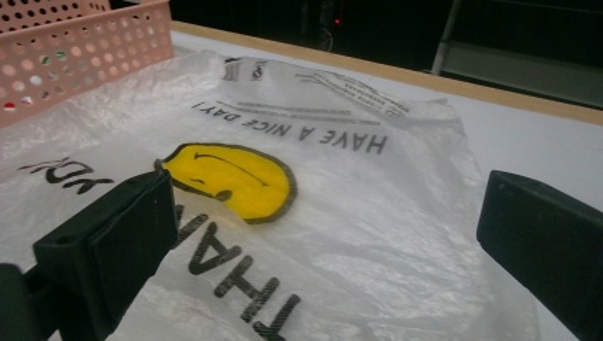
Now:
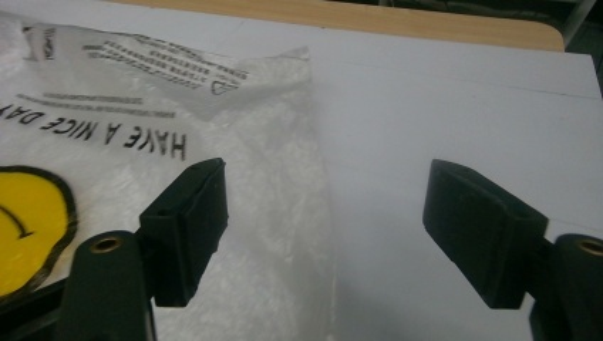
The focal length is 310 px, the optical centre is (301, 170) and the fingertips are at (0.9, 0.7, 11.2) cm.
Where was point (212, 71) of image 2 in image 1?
[387, 103]
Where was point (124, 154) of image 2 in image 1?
[318, 147]
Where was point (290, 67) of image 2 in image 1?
[440, 109]
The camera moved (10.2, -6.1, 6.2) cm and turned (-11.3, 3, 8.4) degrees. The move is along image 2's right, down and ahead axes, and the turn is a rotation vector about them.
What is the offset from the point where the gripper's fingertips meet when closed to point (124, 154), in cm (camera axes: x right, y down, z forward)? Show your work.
Same point in image 1: (318, 147)
Lens distortion: small
Corrected for the turn = (318, 147) rotated by (11.3, -3, -8.4) degrees = (294, 83)
Parallax in x = 294 - 124 = 170 px
Pixels from centre = 294 - 301 = -7 px
Depth = (focal length * move right - pixels from centre * move ahead) / parallax = (310 * 10.2 - (-7) * 6.2) / 170 = (3162 - (-43.4)) / 170 = 3205.4 / 170 = 18.9 cm
Right of the camera = (x - centre x) * depth / focal length = (124 - 301) * 18.9 / 310 = -10.8 cm
Down from the camera = (y - centre y) * depth / focal length = (154 - 170) * 18.9 / 310 = -1.0 cm
Offset = (right, down, depth) - fingertips = (-10.8, -1.0, 18.9) - (0.9, 0.7, 11.2) = (-11.7, -1.7, 7.7) cm
If I closed now, would that point be between the fingertips? no
